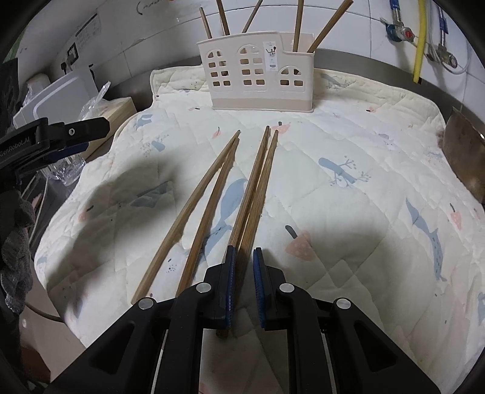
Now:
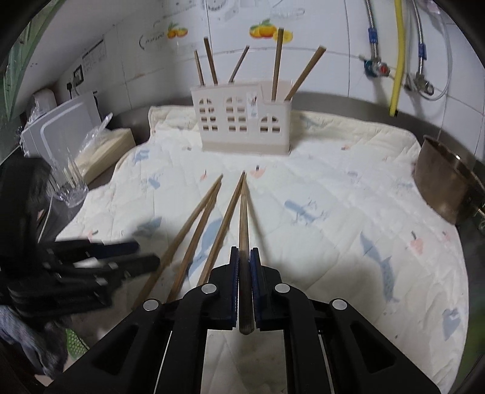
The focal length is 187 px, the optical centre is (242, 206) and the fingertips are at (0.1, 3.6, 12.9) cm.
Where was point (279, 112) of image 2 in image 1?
[301, 64]
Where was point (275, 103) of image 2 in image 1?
[297, 53]
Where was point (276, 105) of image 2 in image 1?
[299, 55]
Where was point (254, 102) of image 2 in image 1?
[273, 53]
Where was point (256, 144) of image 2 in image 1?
[276, 99]
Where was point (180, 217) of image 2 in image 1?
[191, 179]
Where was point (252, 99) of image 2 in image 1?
[271, 49]
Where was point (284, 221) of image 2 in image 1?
[321, 181]
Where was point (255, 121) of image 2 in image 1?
[274, 74]
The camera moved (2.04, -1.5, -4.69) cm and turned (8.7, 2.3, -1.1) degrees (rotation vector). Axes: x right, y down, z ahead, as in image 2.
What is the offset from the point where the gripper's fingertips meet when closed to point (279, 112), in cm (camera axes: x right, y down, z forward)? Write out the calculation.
Same point in image 1: (301, 64)
Lens distortion: too large to triangulate
Depth ~ 29.1 cm
Right of the camera ~ 6.5 cm
Down from the camera ~ -16.3 cm
Offset = (right, down, depth) - fingertips = (6.5, -16.3, 29.1) - (0.1, 3.6, 12.9) = (6.4, -19.9, 16.2) cm
Between the fingers? no
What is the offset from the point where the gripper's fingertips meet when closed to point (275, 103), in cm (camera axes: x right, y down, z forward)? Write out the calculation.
Same point in image 1: (297, 53)
Lens distortion: too large to triangulate
Depth ~ 28.1 cm
Right of the camera ~ 5.6 cm
Down from the camera ~ -17.6 cm
Offset = (right, down, depth) - fingertips = (5.6, -17.6, 28.1) - (0.1, 3.6, 12.9) = (5.5, -21.2, 15.2) cm
Between the fingers? no
